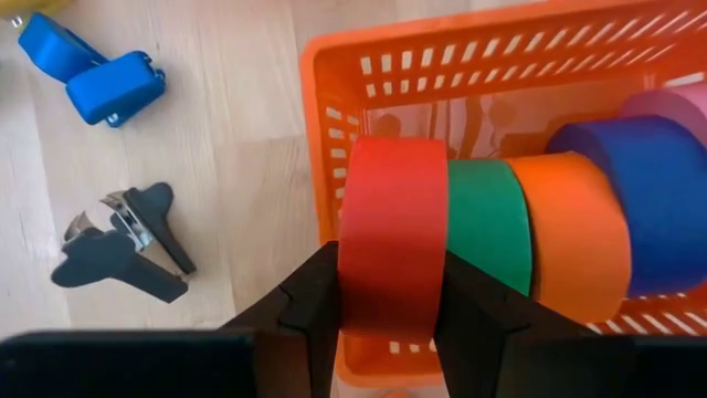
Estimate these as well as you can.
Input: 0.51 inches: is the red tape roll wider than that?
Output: yes
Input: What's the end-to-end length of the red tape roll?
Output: 2.0 inches
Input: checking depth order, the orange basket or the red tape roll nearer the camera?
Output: the red tape roll
